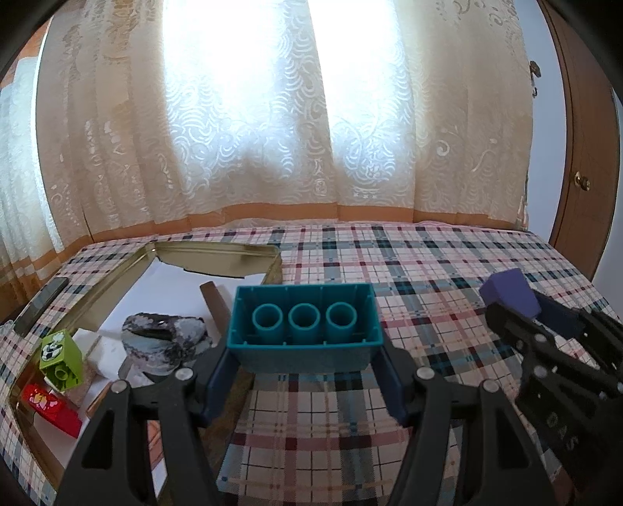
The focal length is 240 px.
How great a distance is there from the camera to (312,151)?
34.7cm

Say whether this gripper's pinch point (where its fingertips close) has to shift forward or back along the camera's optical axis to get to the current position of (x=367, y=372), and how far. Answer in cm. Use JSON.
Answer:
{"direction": "forward", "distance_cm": 4.0}

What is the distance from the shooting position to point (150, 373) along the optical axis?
11.7 cm

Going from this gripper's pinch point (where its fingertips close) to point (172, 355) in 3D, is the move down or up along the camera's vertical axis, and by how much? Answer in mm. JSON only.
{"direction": "down", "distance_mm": 19}

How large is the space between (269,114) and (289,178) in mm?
117

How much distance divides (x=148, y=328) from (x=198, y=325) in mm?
36

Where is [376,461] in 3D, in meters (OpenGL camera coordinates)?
(0.045, -0.123, -0.108)

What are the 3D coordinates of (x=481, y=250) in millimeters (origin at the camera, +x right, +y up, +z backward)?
(307, 28, -330)

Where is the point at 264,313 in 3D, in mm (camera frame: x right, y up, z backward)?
(-17, -21, -101)

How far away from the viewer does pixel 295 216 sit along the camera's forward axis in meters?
0.42

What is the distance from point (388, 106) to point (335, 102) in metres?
0.08

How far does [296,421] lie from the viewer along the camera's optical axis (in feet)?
0.45

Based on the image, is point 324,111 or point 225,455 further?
point 324,111

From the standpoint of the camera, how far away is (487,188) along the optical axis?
14.23 inches

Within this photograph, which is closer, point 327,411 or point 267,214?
point 327,411

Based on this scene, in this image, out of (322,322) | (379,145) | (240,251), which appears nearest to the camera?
(322,322)

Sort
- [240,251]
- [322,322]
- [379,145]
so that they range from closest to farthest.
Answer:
[322,322] < [240,251] < [379,145]

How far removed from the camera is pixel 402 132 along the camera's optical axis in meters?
0.32

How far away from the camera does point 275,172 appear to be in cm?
37.9

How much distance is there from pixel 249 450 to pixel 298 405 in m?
0.05

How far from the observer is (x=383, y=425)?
0.13 metres

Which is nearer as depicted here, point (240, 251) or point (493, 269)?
point (240, 251)

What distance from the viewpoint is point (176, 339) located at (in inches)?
4.96

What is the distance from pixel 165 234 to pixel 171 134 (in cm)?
20.6

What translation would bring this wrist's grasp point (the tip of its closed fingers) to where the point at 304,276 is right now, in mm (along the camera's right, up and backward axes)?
(0, 23, -155)

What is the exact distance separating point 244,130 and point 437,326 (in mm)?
408

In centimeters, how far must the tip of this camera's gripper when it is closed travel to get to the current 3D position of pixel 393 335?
11.2
